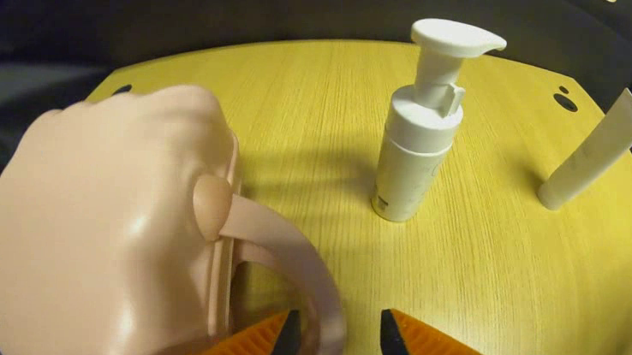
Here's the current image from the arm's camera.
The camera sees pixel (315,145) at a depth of 29 centimeters.
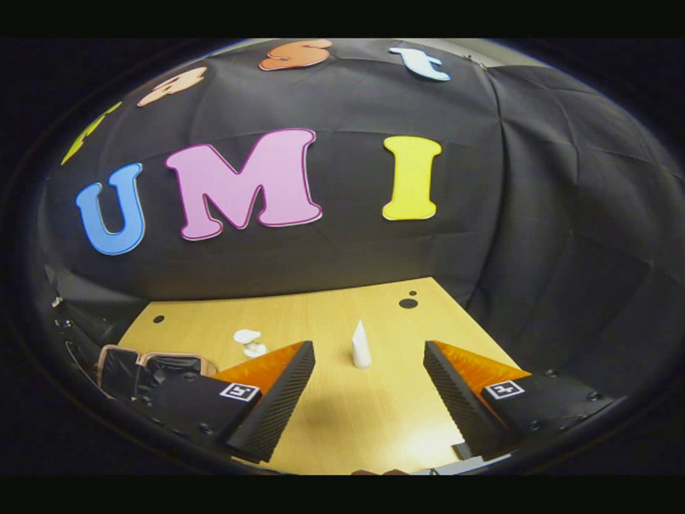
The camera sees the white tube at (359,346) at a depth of 37 centimeters.
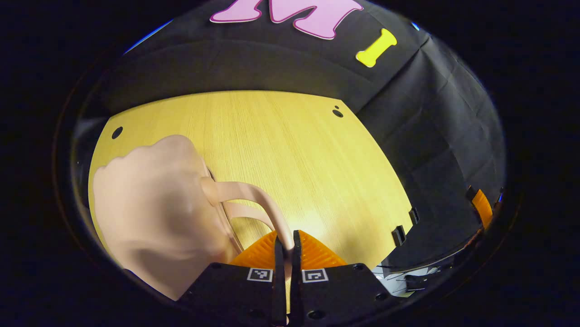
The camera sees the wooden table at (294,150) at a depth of 39 centimeters.
